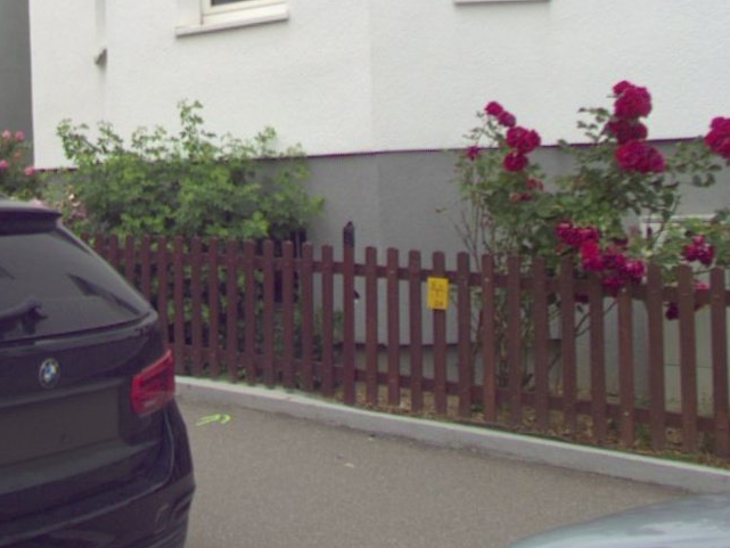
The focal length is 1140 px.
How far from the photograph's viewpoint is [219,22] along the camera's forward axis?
7696 millimetres

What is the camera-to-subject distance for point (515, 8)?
7031mm

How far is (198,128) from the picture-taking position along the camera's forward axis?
24.6 feet

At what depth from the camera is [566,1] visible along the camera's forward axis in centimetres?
706

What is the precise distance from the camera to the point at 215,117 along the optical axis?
742 centimetres

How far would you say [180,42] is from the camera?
7514 millimetres

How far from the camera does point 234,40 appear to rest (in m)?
7.29

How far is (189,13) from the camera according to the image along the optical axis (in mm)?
7612

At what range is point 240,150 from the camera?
24.1ft
